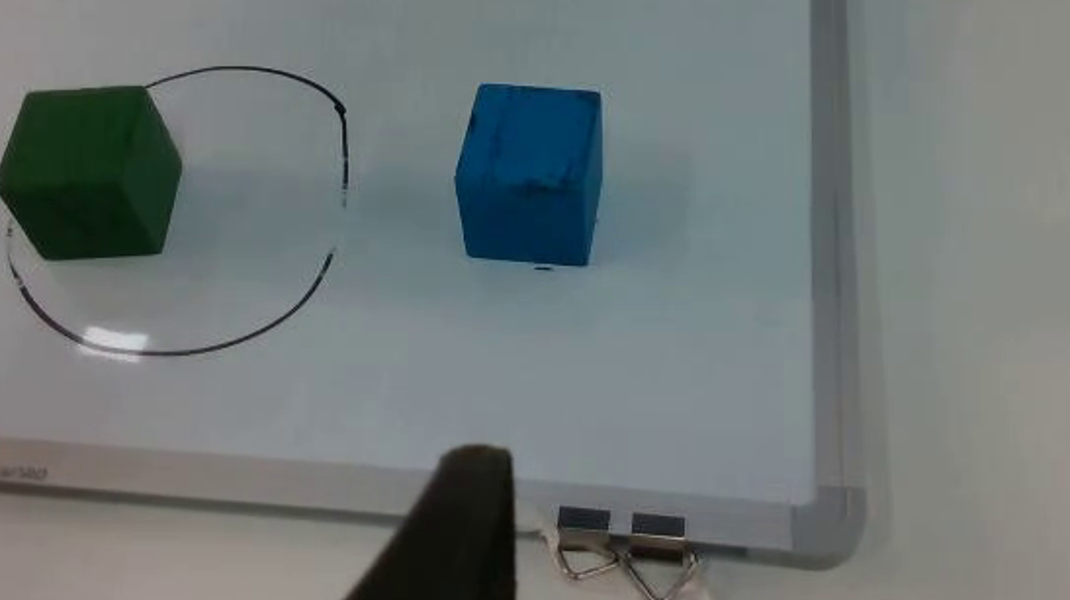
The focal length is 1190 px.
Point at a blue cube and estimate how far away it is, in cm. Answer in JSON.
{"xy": [531, 172], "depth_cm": 42.9}
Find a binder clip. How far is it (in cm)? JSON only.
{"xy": [632, 554], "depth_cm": 39.2}
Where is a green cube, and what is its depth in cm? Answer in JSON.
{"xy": [89, 172], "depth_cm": 44.4}
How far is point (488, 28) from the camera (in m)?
0.556
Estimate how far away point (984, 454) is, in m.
0.407
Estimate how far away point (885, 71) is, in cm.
52.7
